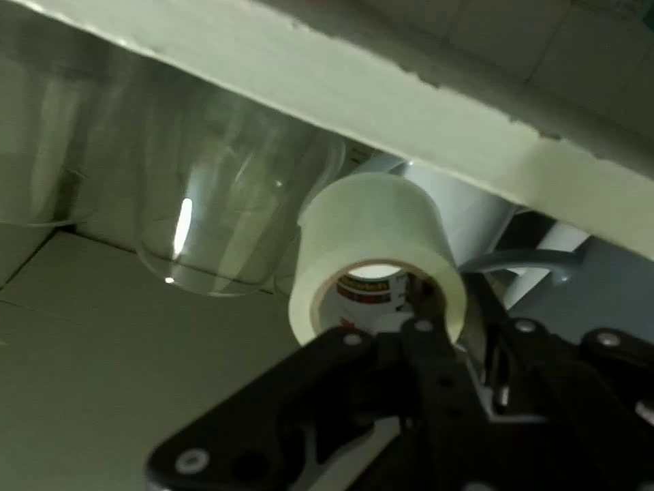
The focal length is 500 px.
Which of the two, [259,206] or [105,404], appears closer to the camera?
[259,206]

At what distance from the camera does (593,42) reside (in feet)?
1.325

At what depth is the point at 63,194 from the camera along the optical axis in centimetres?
22.8

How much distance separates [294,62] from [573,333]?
17.2 centimetres

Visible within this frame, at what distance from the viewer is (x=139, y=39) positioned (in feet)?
0.379

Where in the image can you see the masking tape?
(367, 224)

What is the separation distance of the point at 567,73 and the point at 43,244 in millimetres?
474

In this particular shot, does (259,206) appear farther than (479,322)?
Yes

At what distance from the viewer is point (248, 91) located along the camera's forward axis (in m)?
0.121

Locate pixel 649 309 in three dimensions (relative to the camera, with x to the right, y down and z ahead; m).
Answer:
(0.132, 0.026, 0.198)

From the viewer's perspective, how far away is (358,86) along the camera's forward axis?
0.121 meters

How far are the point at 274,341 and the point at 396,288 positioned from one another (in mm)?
291

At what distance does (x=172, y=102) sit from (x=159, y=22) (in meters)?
0.092

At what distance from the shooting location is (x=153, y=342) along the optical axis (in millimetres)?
401

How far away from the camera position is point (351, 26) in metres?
0.154

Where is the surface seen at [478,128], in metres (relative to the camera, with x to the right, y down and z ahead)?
(0.039, -0.030, 0.127)

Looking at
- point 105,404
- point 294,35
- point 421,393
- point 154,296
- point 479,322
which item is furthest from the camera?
point 154,296

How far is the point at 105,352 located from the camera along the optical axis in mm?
377
